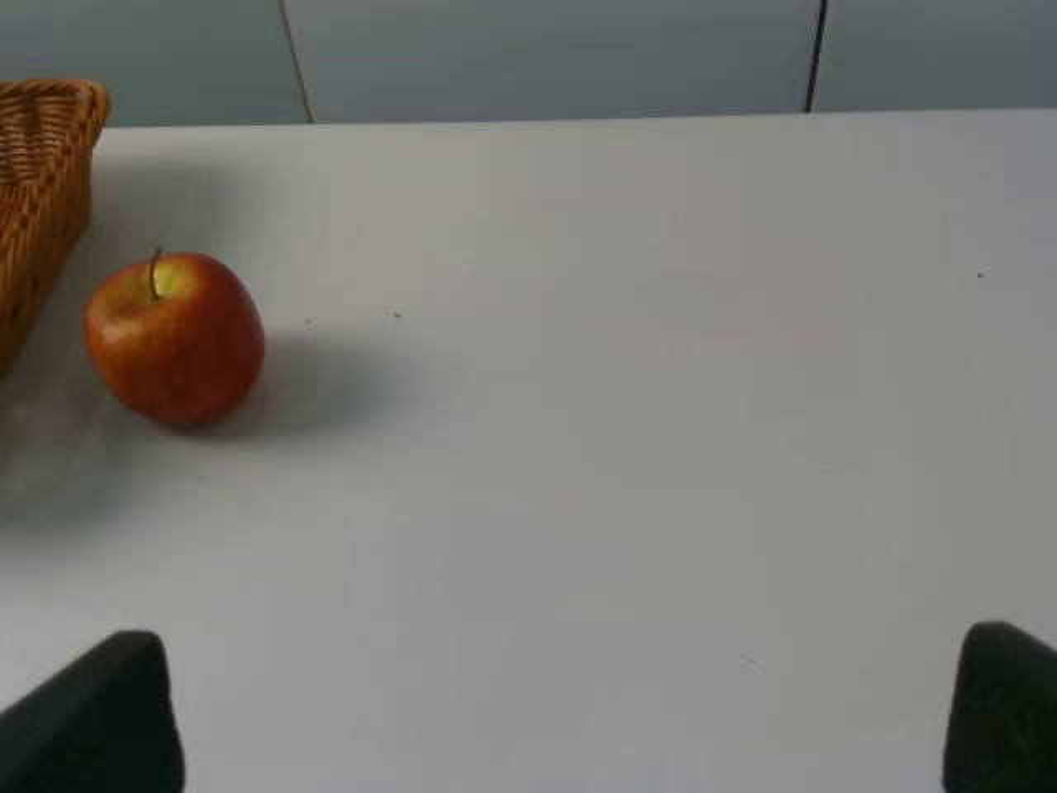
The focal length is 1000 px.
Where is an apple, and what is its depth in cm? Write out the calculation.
Position in the image: (175, 336)
Opposite edges: (139, 263), (217, 420)
Apparent span = sqrt((217 - 139)**2 + (420 - 263)**2) = 175 px
Real span ~ 8.4 cm
Depth = focal length * real span / apparent span = 1000 * 8.4 / 175 = 48.0 cm
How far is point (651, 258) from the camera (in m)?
0.581
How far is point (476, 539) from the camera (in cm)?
45.3
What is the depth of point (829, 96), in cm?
82.6
